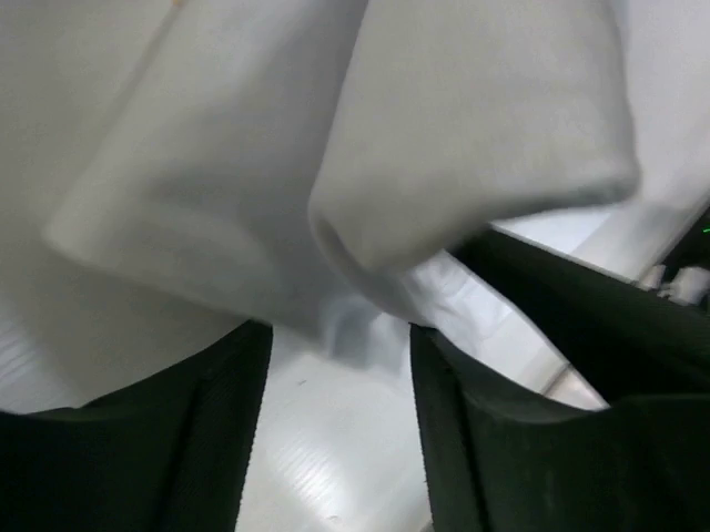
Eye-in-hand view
point <161, 157> observed depth (cm): 10
point <671, 227> z-depth (cm): 47
distance camera to point <82, 136> (cm): 9
camera depth of point <202, 321> (cm): 13
est. distance point <49, 114> to point <671, 227> (cm): 56
